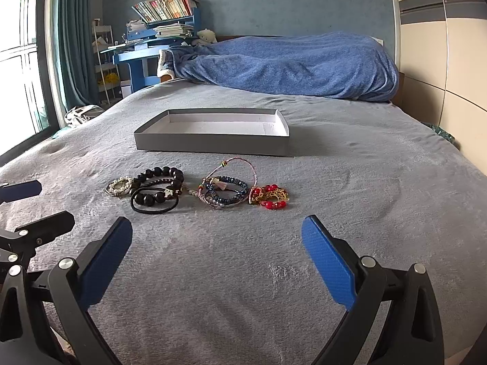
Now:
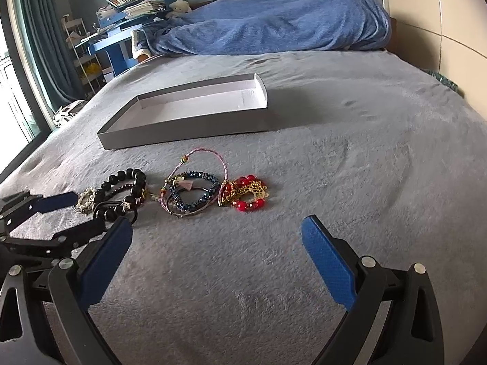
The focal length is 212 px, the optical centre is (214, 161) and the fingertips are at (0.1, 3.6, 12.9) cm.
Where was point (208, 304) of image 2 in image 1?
[245, 272]
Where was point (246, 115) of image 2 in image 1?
[270, 140]
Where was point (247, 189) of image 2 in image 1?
[272, 194]
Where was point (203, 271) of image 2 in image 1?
[239, 247]
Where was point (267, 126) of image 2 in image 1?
[285, 153]
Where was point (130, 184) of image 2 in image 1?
[167, 179]
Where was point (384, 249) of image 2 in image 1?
[377, 243]
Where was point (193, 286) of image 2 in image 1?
[231, 258]
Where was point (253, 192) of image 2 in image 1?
[277, 196]
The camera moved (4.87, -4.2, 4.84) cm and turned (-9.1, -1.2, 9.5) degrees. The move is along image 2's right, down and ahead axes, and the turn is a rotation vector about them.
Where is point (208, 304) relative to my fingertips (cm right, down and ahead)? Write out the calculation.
In image 1: (245, 272)
Lens distortion: too large to triangulate
Depth by eye ≈ 12.9 cm
Right of the camera ≈ -0.5 cm
Down from the camera ≈ 10.6 cm
From the fingertips = (right, down, depth) − fingertips = (-0.5, 10.6, 12.9) − (0.1, 3.6, 12.9) = (-0.6, 7.0, 0.0) cm
Between the fingers? no
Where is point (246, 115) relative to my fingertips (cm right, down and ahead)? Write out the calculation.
In image 1: (270, 140)
Lens distortion: too large to triangulate
Depth by eye ≈ 29.1 cm
Right of the camera = (x − centre x) × depth / focal length = (246 − 214) × 29.1 / 212 = 4.4 cm
Down from the camera = (y − centre y) × depth / focal length = (115 − 161) × 29.1 / 212 = -6.3 cm
From the fingertips = (right, down, depth) − fingertips = (4.4, -6.3, 29.1) − (0.1, 3.6, 12.9) = (4.3, -9.9, 16.2) cm
Between the fingers? no
